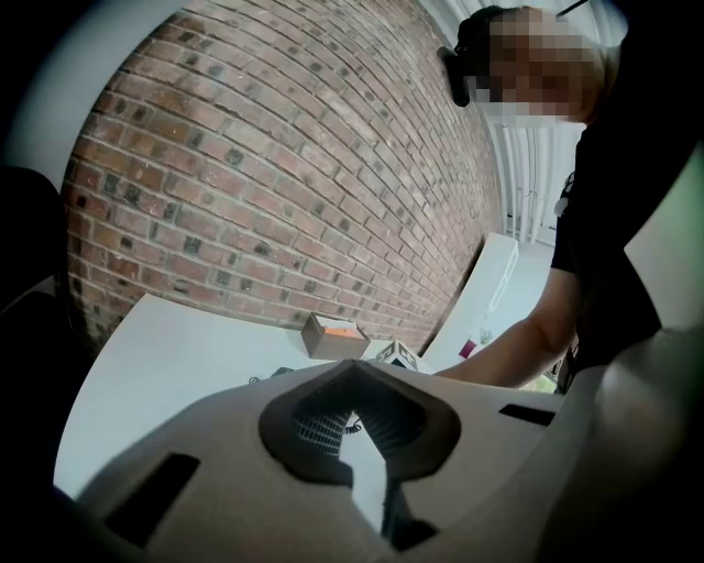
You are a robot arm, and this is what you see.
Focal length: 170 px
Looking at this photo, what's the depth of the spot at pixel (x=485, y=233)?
139.5 centimetres.
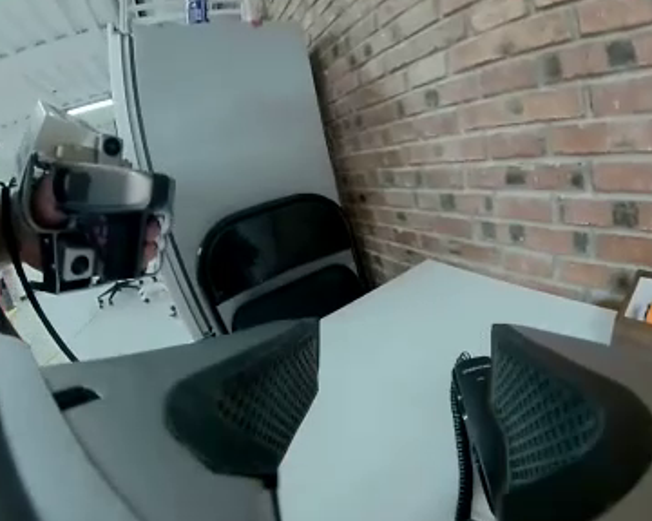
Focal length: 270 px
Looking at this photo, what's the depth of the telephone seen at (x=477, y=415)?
25.6 centimetres.
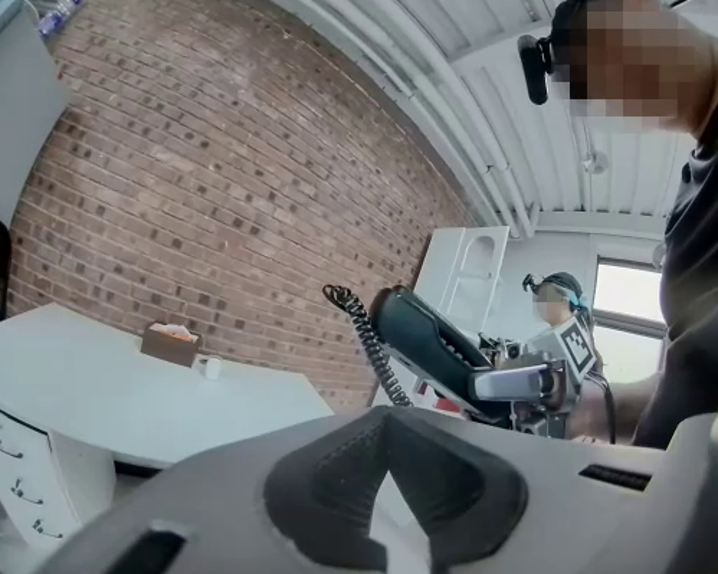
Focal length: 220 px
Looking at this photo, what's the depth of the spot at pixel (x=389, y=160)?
130.4 centimetres.
